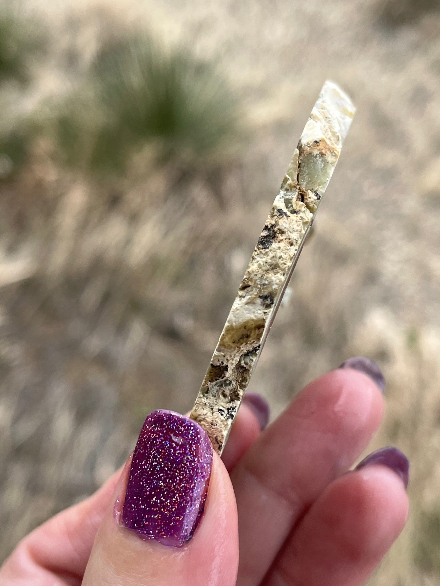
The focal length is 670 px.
the cream colored stone grip opening: 6 mm.
